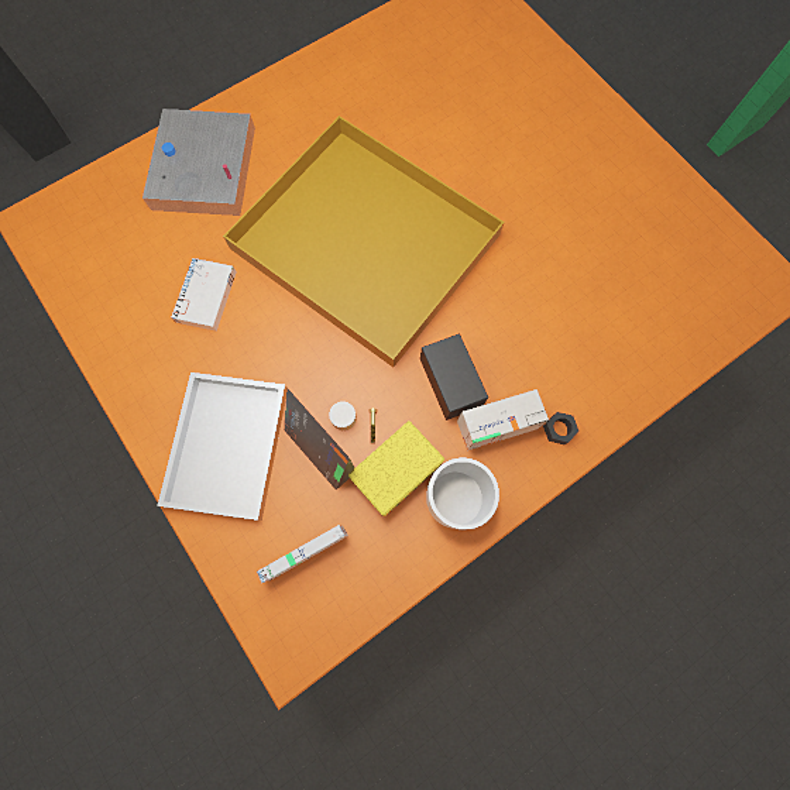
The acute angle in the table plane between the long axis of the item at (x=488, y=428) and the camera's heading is 73°.
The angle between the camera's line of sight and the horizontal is 75°.
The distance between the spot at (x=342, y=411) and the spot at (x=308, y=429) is 2.6 inches.
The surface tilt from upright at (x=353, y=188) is 90°.
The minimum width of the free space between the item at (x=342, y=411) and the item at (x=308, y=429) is 0.6 inches.
